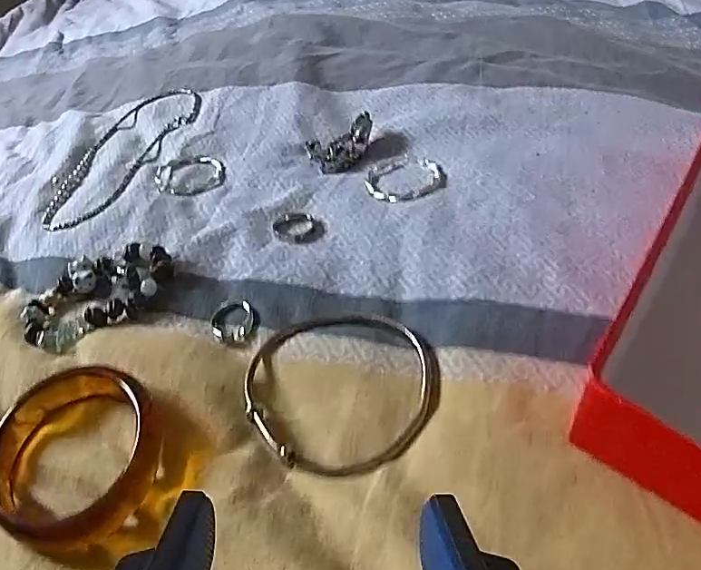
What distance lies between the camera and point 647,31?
1.346 feet

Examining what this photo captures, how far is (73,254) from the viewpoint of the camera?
27.4cm

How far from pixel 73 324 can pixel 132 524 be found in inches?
4.35

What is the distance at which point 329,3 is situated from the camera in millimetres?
523

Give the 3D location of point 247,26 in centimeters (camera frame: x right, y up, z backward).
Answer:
(-9.6, 25.6, -50.3)

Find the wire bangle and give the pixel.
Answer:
[343, 395]

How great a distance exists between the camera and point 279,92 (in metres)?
0.370

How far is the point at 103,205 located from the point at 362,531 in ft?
0.794

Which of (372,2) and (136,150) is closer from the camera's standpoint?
(136,150)

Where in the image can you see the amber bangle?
(73, 451)

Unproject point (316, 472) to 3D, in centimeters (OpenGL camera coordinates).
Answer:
(-1.1, -6.1, -17.6)

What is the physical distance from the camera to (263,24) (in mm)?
494

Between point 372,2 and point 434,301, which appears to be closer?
point 434,301

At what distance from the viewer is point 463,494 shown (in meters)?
0.162

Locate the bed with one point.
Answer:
(485, 525)

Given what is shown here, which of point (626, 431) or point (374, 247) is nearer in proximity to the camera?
point (626, 431)

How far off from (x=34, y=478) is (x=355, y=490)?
12.1 cm

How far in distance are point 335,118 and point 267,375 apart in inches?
7.64

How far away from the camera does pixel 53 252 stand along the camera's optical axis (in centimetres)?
28.1

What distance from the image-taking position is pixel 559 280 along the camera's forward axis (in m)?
0.217
